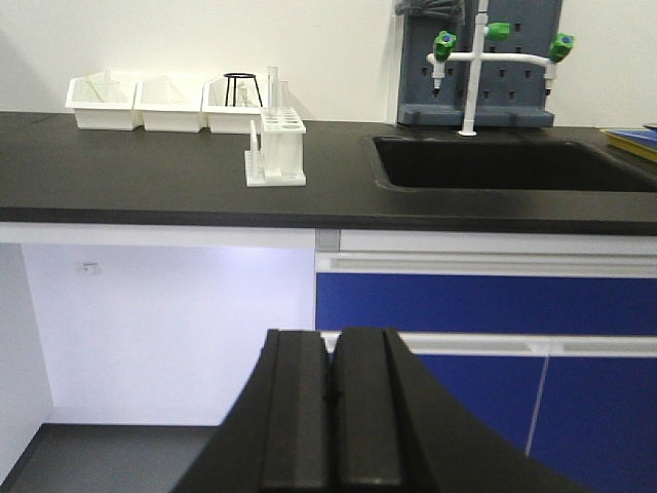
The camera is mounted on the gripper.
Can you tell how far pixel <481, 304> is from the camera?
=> 813 millimeters
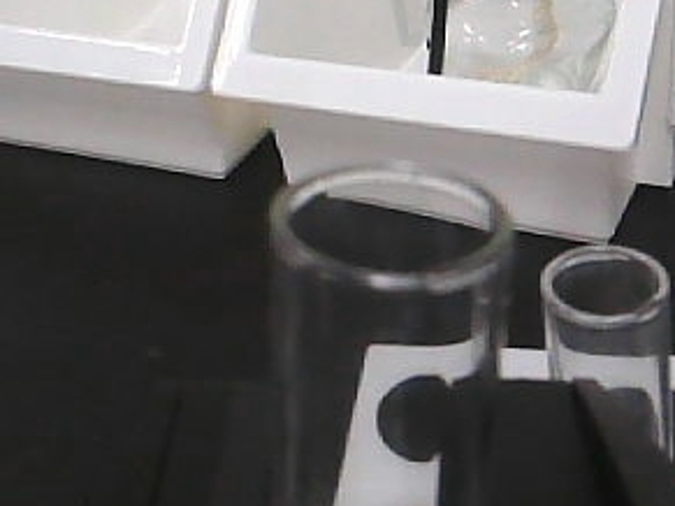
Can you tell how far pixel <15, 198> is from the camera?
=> 470 millimeters
